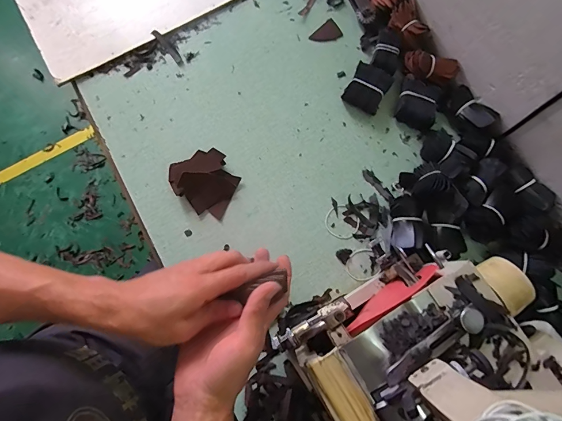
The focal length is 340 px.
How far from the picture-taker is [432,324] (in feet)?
1.177

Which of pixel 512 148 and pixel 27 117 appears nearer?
pixel 512 148

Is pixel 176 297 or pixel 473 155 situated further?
pixel 473 155

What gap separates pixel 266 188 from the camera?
21.12 inches

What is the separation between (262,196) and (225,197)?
2.23 inches

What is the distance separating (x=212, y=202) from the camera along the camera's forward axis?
523 millimetres

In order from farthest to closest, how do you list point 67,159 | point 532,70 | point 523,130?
point 67,159, point 523,130, point 532,70

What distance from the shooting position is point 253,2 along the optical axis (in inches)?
23.19

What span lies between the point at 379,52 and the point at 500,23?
168 mm

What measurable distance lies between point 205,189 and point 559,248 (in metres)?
0.505

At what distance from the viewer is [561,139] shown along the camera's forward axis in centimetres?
44.9

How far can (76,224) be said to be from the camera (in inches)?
51.38

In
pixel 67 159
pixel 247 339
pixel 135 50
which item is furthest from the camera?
pixel 67 159

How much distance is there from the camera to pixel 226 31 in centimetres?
58.3

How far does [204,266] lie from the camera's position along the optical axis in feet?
1.108

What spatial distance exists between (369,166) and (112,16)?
0.492 metres

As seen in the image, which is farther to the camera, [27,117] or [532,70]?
[27,117]

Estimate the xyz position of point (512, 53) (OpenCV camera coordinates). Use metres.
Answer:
(0.302, -0.204, 0.448)

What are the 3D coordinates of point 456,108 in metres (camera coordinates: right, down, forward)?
(0.274, -0.158, 0.536)

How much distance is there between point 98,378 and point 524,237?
0.557 metres

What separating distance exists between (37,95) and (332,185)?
1.456 meters

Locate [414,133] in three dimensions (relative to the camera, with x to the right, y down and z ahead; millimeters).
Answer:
(214, -124, 553)

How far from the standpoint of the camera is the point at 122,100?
0.556 meters
